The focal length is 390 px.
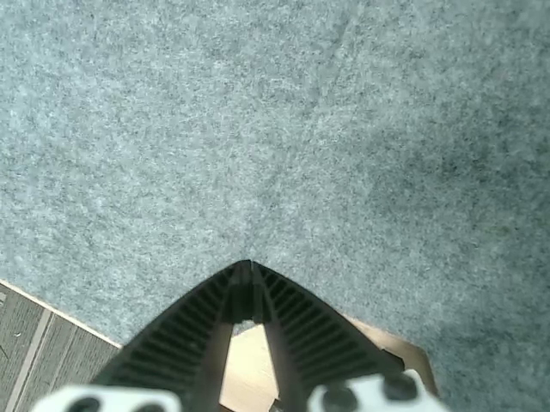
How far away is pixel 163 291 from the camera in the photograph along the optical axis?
257 millimetres

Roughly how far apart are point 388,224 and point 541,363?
120 millimetres

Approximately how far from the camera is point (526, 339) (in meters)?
0.226

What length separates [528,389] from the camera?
0.226m

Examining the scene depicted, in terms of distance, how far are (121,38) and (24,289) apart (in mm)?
185

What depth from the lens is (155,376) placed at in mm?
84

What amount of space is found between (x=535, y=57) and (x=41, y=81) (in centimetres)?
29.5

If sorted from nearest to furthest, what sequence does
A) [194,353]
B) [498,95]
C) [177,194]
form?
[194,353] < [498,95] < [177,194]

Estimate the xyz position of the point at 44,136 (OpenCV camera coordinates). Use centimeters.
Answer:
(-15.1, -4.6, 25.7)

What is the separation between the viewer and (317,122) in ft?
0.750

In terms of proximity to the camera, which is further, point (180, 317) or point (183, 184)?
point (183, 184)

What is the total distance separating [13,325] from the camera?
3.564 feet

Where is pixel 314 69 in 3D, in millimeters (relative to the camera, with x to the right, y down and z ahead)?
(24, -80, 225)

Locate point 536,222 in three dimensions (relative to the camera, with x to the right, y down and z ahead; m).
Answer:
(0.149, 0.009, 0.219)

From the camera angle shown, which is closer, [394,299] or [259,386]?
[394,299]

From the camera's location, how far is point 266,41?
22.7 cm

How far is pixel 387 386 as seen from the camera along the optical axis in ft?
0.252

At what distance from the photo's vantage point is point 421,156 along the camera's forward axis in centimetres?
22.3

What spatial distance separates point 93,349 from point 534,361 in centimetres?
112.4

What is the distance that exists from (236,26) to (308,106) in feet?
0.207

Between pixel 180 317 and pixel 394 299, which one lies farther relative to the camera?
pixel 394 299

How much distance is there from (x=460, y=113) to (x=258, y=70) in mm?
118

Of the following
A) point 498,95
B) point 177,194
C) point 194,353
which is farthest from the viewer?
point 177,194
